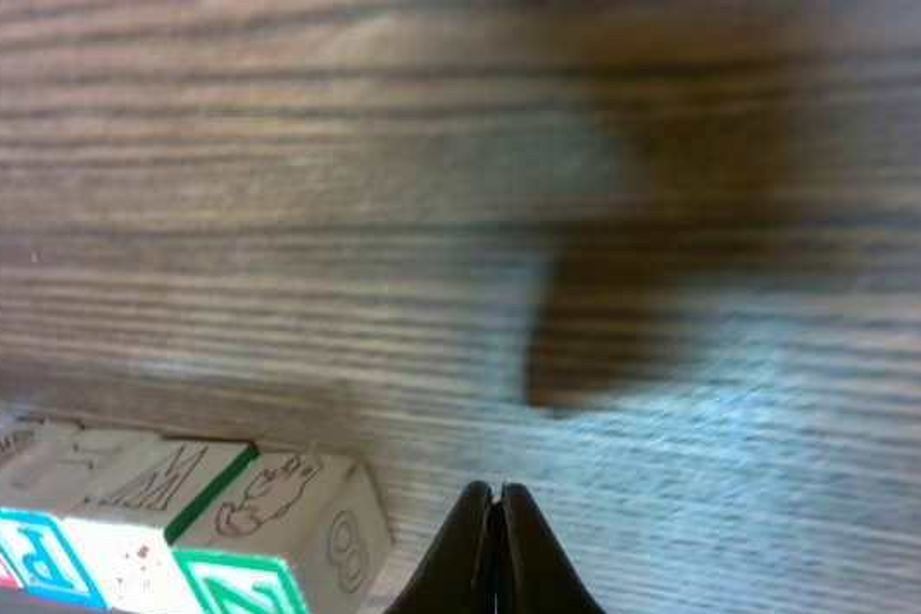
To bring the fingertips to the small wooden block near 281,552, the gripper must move 4 cm to the left, 1 cm down and 0 cm forward.
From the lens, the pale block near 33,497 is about 13 cm away.
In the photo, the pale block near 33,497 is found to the left of the gripper.
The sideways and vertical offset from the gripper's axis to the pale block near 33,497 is 11 cm to the left and 2 cm down.
